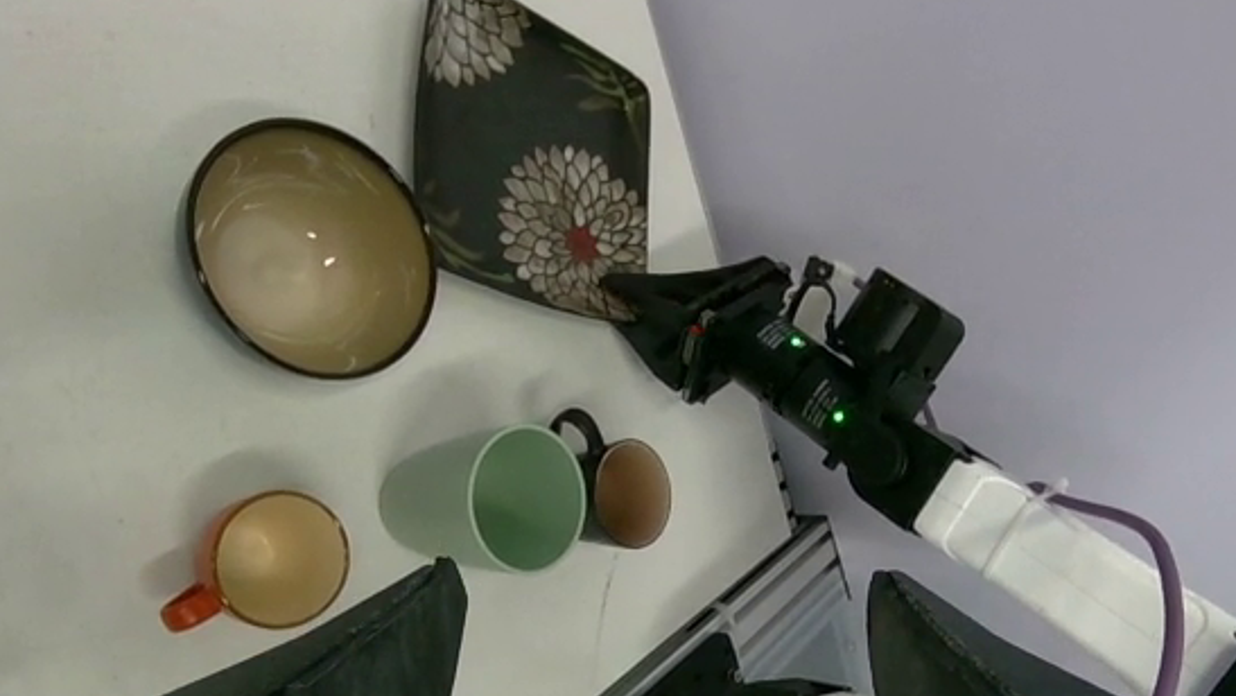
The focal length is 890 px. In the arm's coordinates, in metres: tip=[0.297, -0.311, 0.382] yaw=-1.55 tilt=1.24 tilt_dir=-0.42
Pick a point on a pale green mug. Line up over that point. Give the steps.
Pale green mug: pixel (491, 500)
Going straight down, the gripper lands at: (26, 586)
Gap right in the picture ≈ 0.211 m
Gap up in the picture ≈ 0.057 m
Picture right, in the arm's axes = (cos(yaw), sin(yaw)) = (cos(-1.55), sin(-1.55)) = (0.021, -1.000)
Picture up, in the arm's axes = (-sin(yaw), cos(yaw)) = (1.000, 0.021)
Move = gap right × picture right + gap up × picture up = 0.211 × (0.021, -1.000) + 0.057 × (1.000, 0.021) = (0.061, -0.210) m
Goal = tip + move = (0.297, -0.311) + (0.061, -0.210) = (0.358, -0.521) m
Distance to move = √(0.061² + (-0.210)²) = 0.219 m
Lined up to begin with (within 0.02 m)? 0.219 ≥ 0.02, so no
